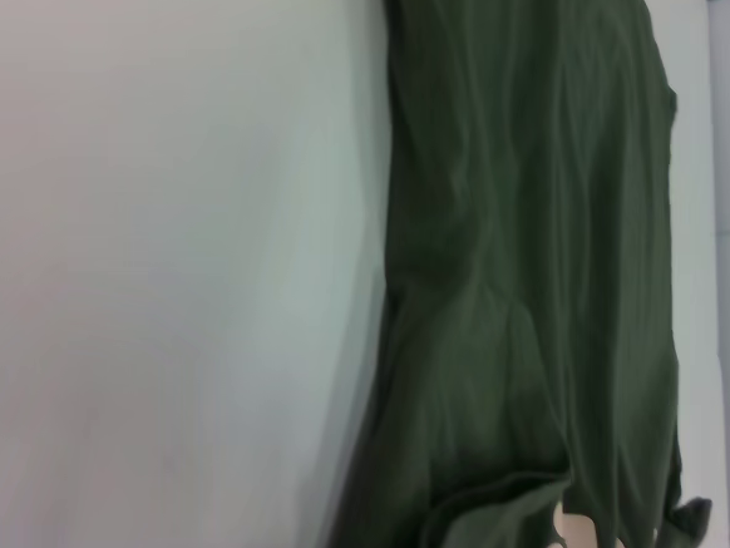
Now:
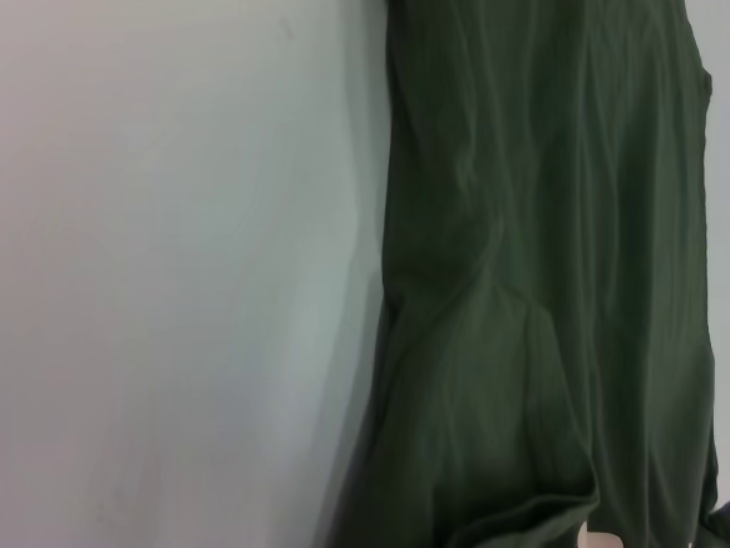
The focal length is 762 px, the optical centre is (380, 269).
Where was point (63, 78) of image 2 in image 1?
[129, 91]
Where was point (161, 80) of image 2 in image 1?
[205, 94]
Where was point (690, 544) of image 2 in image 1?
[655, 530]
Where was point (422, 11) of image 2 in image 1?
[420, 35]
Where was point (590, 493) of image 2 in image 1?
[564, 471]
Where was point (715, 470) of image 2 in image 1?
[679, 468]
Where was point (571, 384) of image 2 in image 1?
[548, 377]
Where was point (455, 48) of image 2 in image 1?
[450, 68]
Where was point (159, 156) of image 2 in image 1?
[203, 159]
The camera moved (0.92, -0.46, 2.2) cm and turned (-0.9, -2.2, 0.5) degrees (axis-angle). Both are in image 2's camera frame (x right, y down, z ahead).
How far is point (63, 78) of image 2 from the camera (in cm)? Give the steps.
Match in image 1: (129, 91)
Lens distortion: small
Without the rotation = (129, 91) rotated by (0.9, 2.2, -0.5) degrees = (159, 83)
Disparity in x = 159 - 63 = 96 px
Pixels from centre = 159 - 380 = -221 px
Depth = (focal length · move right - pixels from centre · move ahead) / disparity = (762 · 0.92 - (-221) · 2.2) / 96 = (701.04 - (-486.2)) / 96 = 1187.24 / 96 = 12.4 cm
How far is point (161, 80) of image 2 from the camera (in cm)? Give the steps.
Match in image 1: (205, 94)
Lens distortion: small
Without the rotation = (205, 94) rotated by (0.9, 2.2, -0.5) degrees = (233, 84)
Disparity in x = 233 - 161 = 72 px
Pixels from centre = 233 - 380 = -147 px
Depth = (focal length · move right - pixels from centre · move ahead) / disparity = (762 · 0.92 - (-147) · 2.2) / 72 = (701.04 - (-323.4)) / 72 = 1024.44 / 72 = 14.2 cm
